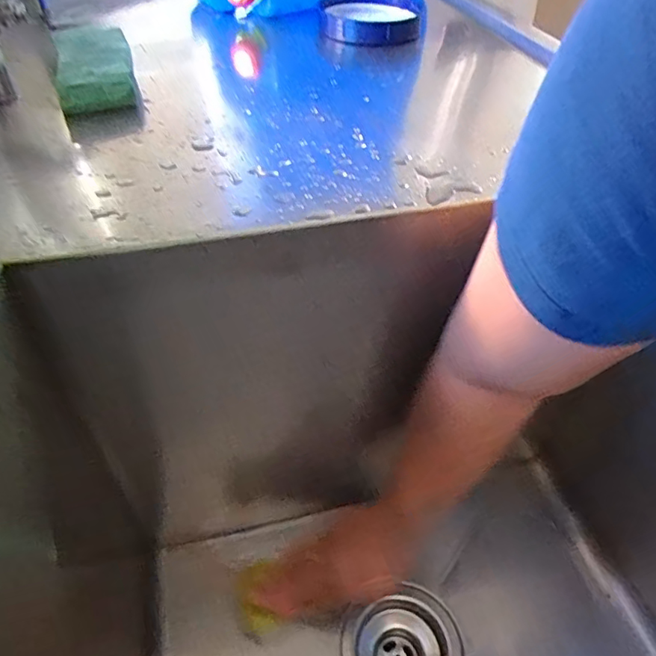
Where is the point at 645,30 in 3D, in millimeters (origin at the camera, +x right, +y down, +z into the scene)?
(88, -82, 147)

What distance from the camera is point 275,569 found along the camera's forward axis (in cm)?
52.8

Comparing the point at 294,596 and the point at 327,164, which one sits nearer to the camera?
the point at 327,164

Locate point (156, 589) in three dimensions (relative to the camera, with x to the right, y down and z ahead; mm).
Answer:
(-189, 288, 589)

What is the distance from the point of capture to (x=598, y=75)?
0.540ft

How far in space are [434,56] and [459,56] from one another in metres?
0.088

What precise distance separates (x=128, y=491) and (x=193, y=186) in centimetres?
32.6

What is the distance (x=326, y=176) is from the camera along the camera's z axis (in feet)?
1.221

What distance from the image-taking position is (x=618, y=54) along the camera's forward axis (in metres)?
0.157

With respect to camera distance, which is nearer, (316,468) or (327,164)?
(327,164)

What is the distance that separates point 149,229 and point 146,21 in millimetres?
566

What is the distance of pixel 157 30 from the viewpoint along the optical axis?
777 millimetres

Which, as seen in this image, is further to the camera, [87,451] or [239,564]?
[239,564]

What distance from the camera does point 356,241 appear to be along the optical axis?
352mm

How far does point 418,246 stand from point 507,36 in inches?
37.04

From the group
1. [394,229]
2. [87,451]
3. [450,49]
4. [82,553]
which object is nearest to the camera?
[394,229]

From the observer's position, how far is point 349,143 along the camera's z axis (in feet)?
1.359

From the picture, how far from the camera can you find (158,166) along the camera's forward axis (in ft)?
1.250

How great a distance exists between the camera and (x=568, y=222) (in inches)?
7.66

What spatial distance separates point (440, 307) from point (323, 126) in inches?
6.90

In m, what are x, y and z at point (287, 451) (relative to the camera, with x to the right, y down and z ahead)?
(-0.045, 0.138, 0.596)

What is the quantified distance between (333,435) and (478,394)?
27.0 centimetres

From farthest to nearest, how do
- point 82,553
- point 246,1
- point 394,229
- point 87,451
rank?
point 246,1
point 82,553
point 87,451
point 394,229
